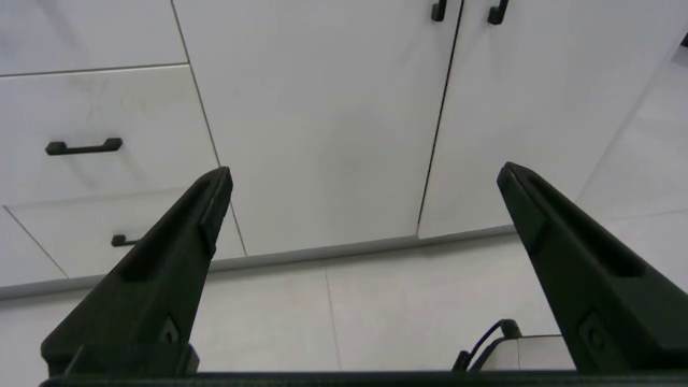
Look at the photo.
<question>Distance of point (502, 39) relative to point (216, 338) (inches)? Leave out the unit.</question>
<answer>30.2</answer>
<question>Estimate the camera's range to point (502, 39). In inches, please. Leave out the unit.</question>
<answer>21.1</answer>
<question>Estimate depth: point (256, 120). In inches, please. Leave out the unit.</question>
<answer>22.0</answer>
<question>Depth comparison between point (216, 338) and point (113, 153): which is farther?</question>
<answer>point (216, 338)</answer>
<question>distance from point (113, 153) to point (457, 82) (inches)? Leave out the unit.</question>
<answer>22.1</answer>
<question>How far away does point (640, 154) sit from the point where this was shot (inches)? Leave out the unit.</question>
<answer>49.1</answer>
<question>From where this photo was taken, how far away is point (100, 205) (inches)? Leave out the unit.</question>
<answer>24.2</answer>
